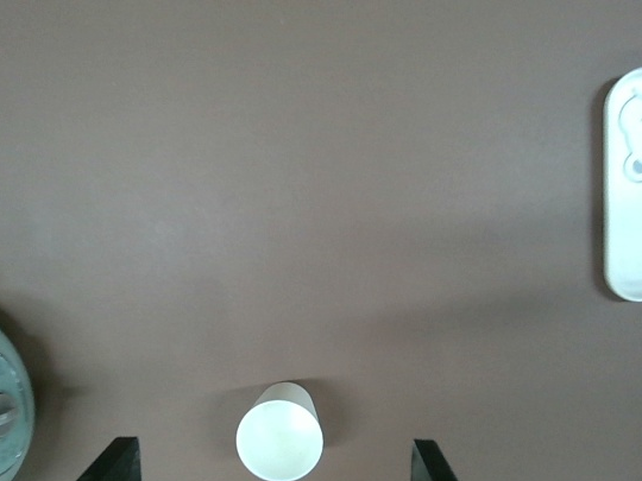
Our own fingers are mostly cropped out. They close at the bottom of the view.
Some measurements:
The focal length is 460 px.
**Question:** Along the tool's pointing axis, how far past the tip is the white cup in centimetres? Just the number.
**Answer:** 23.2

